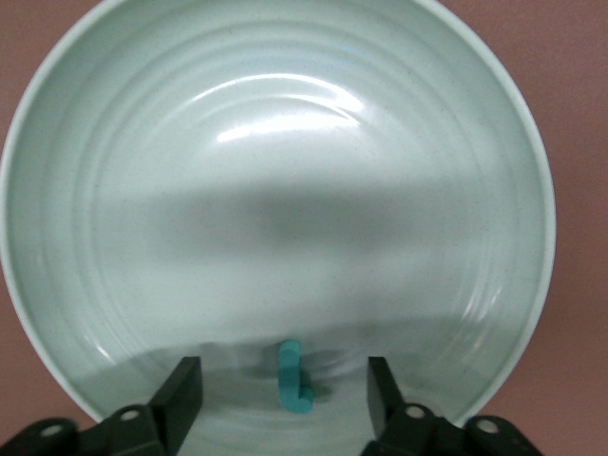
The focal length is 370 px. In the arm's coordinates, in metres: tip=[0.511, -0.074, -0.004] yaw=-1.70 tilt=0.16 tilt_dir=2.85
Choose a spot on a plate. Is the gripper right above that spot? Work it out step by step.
Plate: pixel (237, 178)
Spot straight below the gripper: (283, 371)
Error right in the image: about -0.015 m
Error up in the image: about 0.086 m
Image right, in the arm's axes = (cos(yaw), sin(yaw)) = (cos(-1.70), sin(-1.70)) = (-0.129, -0.992)
Image up, in the arm's axes = (-sin(yaw), cos(yaw)) = (0.992, -0.129)
Move = error right * image right + error up * image up = -0.015 * (-0.129, -0.992) + 0.086 * (0.992, -0.129) = (0.087, 0.004) m
Goal = tip + move = (0.511, -0.074) + (0.087, 0.004) = (0.598, -0.070) m
Length of the move = sqrt(0.087^2 + 0.004^2) = 0.087 m
Lined up (within 0.02 m)? 0.087 >= 0.02, so no
